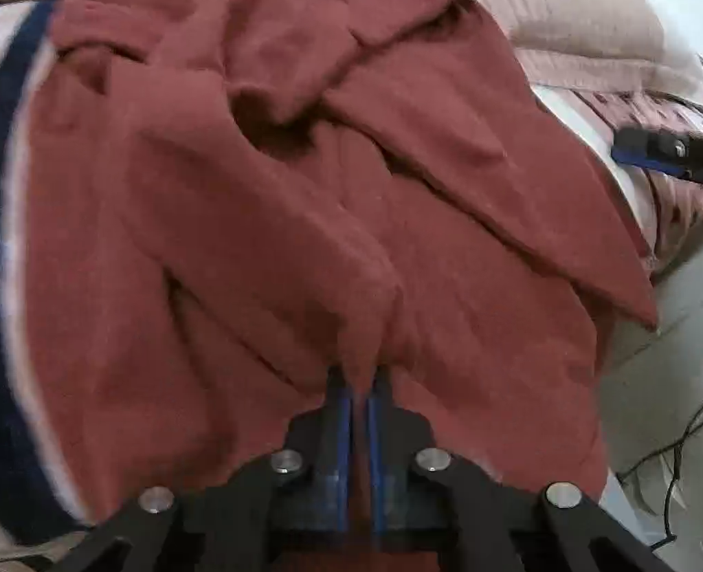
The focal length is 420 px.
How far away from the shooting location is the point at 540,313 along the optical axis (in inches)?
6.20

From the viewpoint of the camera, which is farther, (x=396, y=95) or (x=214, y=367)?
(x=396, y=95)

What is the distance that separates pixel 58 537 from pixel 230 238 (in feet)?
0.372

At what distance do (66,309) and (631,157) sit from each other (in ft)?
0.852

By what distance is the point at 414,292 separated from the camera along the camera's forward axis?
133 millimetres

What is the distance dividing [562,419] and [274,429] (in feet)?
0.342

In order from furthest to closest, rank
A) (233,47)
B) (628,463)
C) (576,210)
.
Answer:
(628,463) > (576,210) > (233,47)

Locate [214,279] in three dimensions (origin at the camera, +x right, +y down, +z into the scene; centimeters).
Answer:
(-3.8, -0.2, 11.4)

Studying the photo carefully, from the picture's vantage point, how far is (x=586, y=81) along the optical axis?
11.64 inches

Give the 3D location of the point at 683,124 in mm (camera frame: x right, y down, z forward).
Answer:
(387, -184, 349)

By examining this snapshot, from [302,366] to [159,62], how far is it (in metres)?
0.129

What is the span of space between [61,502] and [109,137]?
118 millimetres

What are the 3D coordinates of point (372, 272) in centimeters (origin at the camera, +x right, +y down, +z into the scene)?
(0.6, -0.4, 11.6)

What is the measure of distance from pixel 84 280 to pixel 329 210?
0.263 feet

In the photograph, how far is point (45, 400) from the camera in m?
0.093

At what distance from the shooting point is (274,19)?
175mm

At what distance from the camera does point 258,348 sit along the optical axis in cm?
11.3

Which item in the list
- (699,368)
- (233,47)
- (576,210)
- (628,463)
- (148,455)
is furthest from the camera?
(628,463)

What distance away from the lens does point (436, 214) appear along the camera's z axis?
0.162 meters

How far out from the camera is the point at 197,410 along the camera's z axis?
102mm

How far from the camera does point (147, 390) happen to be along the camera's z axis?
0.099 m

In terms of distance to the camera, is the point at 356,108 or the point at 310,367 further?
the point at 356,108

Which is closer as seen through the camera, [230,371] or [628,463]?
[230,371]
